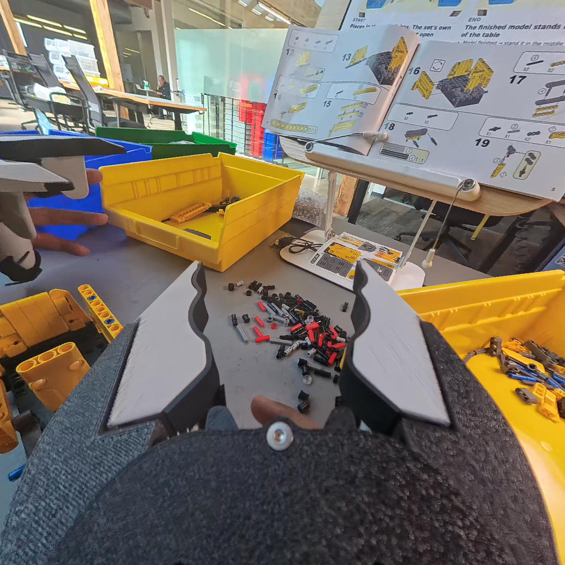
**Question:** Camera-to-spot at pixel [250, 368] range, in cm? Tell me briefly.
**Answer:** About 22.6 centimetres from the camera.

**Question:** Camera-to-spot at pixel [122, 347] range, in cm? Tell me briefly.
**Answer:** About 7.7 centimetres from the camera.

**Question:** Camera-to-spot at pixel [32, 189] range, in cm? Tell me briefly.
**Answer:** About 16.4 centimetres from the camera.

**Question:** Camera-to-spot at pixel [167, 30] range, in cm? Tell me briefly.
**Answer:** About 460.6 centimetres from the camera.

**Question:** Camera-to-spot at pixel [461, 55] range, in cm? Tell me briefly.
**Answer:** About 24.8 centimetres from the camera.

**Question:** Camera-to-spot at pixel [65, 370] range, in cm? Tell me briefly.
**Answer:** About 13.1 centimetres from the camera.

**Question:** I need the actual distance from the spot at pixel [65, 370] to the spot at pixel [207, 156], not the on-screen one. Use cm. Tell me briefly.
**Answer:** Looks like 49.7 centimetres.

